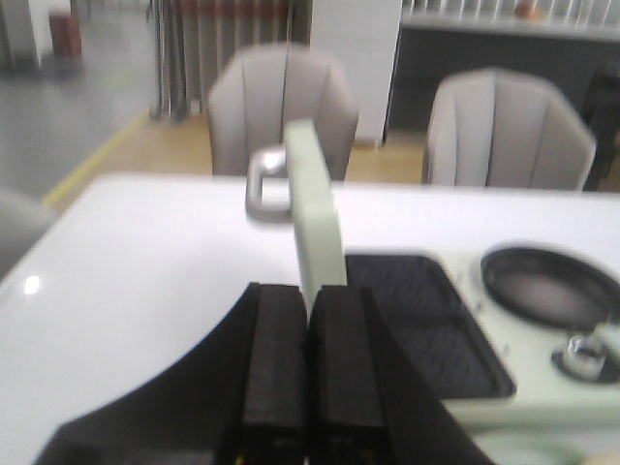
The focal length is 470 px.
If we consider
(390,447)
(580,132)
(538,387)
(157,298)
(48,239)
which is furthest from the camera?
(580,132)

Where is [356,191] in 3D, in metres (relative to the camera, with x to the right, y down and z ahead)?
(0.090, -0.039, 0.950)

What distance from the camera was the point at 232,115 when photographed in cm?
152.0

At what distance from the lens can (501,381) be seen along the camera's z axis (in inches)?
17.38

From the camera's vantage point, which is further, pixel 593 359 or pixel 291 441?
pixel 593 359

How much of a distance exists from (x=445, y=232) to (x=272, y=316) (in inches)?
29.86

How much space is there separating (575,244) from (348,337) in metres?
0.845

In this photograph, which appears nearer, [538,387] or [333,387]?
[333,387]

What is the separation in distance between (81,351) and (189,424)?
0.532 meters

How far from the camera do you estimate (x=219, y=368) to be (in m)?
0.079

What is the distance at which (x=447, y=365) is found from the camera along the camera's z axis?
0.462m

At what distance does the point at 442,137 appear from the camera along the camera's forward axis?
1.330m

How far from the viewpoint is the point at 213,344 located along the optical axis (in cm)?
8.7

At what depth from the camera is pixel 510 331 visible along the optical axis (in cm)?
50.6

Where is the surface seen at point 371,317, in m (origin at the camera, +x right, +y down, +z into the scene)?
(0.013, 0.022, 0.100)

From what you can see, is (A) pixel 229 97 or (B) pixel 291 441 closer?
(B) pixel 291 441

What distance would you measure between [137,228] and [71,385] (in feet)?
1.050

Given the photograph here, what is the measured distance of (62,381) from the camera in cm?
48.7

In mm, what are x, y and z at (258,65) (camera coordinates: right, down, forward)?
(-167, -460, 1503)

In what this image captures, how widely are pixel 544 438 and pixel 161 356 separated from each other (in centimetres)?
39.6

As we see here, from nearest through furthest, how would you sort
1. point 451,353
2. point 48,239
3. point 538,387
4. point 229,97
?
point 538,387 < point 451,353 < point 48,239 < point 229,97

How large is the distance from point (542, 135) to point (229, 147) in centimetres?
95.5

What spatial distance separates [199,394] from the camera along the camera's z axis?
0.235 feet
